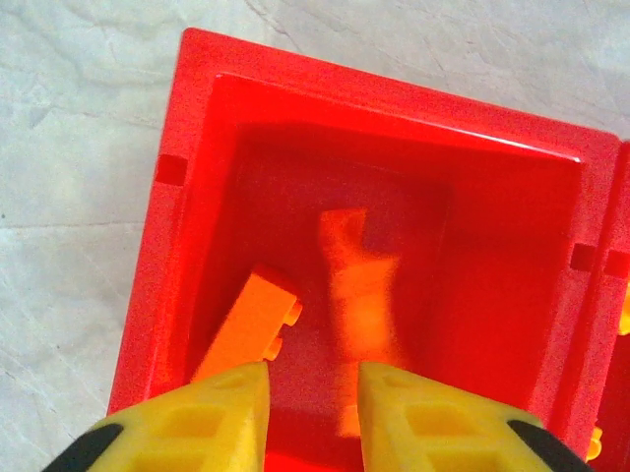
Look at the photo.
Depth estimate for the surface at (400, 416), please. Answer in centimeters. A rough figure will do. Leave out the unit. 7
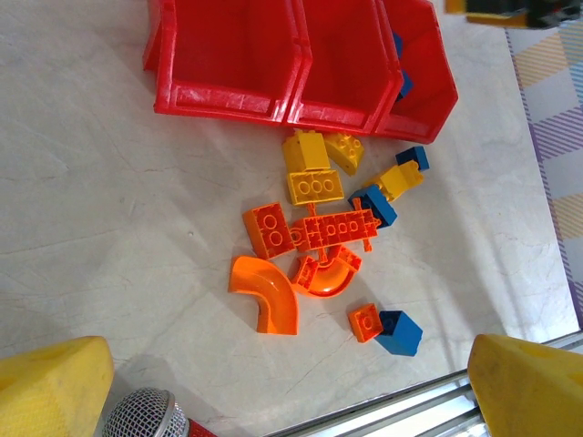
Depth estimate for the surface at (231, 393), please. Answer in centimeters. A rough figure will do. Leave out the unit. 30
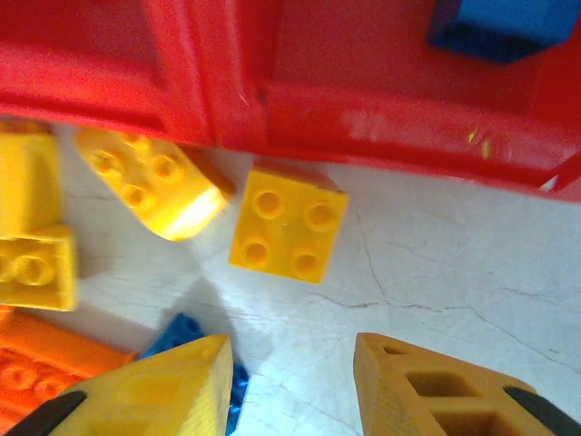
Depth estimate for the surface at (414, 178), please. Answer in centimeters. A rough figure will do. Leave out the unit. 14
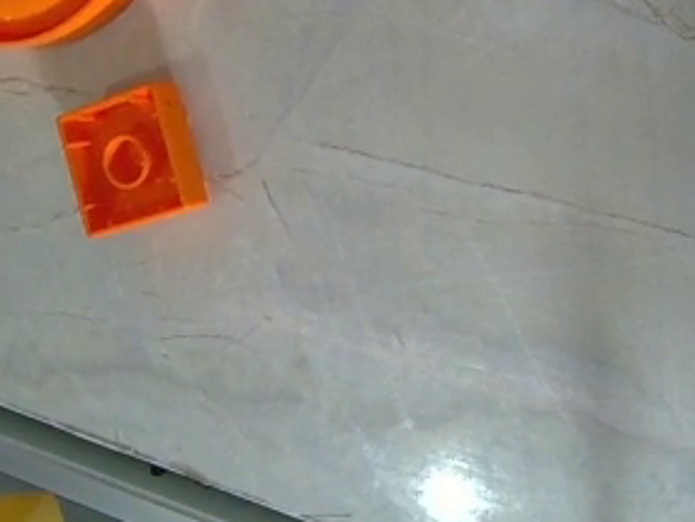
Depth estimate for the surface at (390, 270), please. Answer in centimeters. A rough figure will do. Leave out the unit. 22
